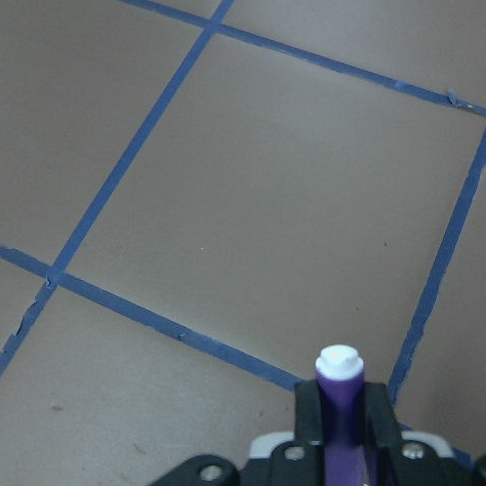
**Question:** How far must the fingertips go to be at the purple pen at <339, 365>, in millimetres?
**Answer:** 24

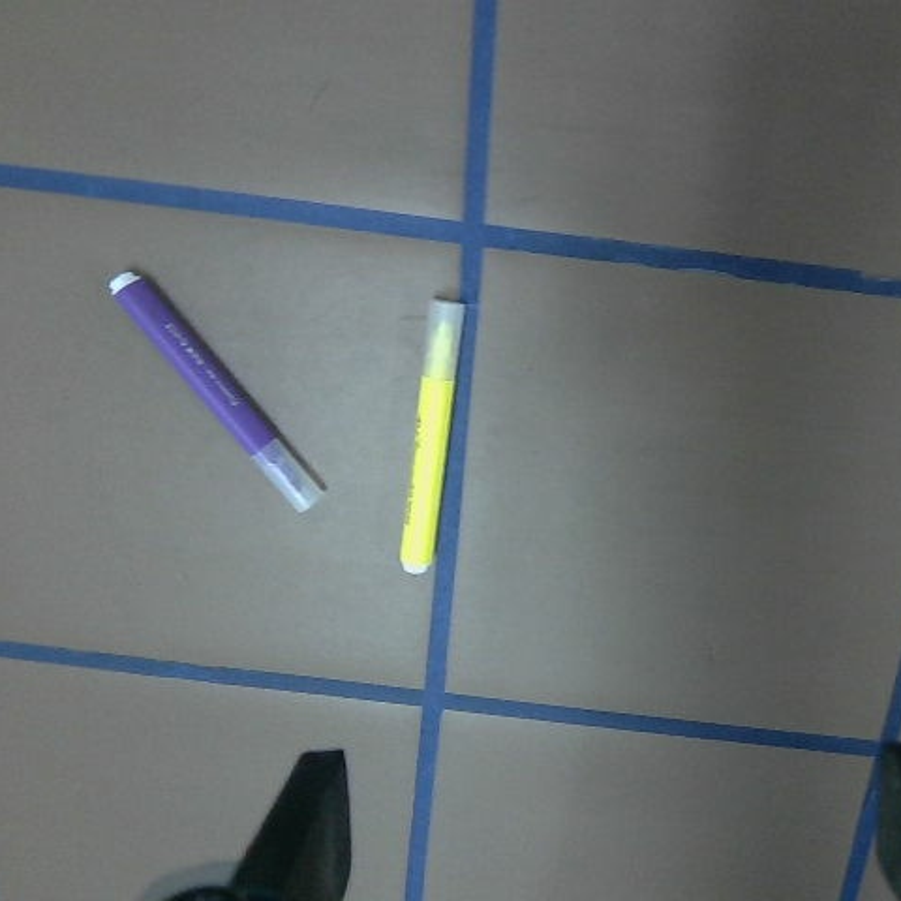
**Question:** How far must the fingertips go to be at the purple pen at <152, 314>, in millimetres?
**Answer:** 323

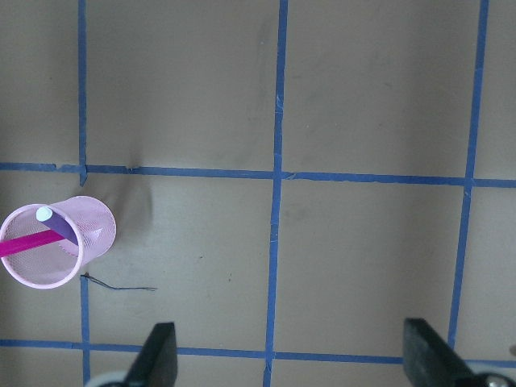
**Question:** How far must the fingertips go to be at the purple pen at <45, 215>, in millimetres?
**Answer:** 302

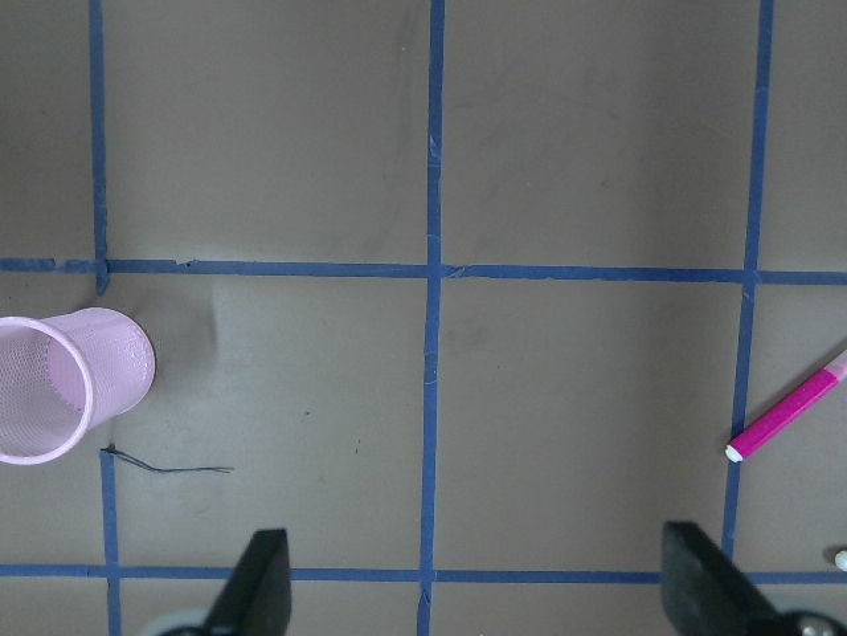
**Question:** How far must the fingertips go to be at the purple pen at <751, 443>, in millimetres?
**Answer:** 386

